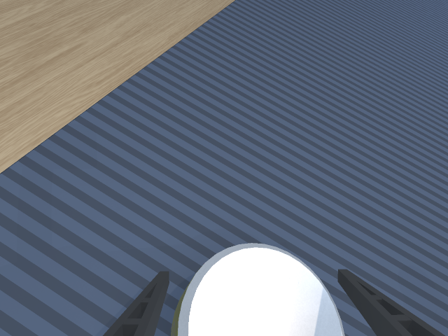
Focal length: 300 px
Operator: If the end effector travels 1in straight along where it's pointed, does it stop short of the point at (x=115, y=272)? True or false?
Robot: False
Operator: If the end effector travels 2in straight along where it's pointed, does it stop short of the point at (x=372, y=333)? True or false?
Robot: False
Operator: If the end effector travels 1in straight along where it's pointed, does it stop short of the point at (x=75, y=184)? True or false?
Robot: True
